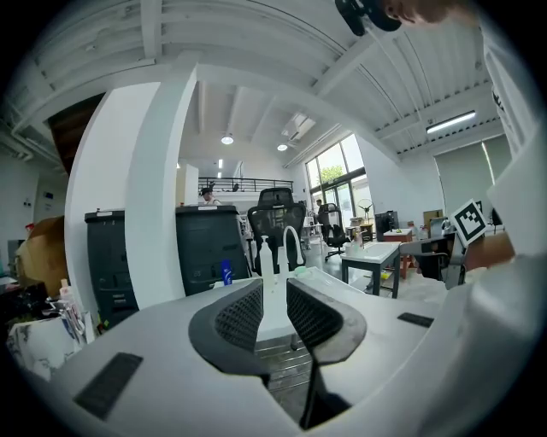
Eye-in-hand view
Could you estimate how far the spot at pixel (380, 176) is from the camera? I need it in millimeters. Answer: 3749 mm.
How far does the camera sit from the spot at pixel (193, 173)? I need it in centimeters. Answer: 183.5 cm.
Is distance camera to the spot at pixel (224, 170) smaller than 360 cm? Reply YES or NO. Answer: NO.
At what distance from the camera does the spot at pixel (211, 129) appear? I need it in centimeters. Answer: 524.6 cm.
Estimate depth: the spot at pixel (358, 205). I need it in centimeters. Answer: 472.2 cm.
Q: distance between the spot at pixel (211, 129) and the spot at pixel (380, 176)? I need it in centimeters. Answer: 760.8 cm.
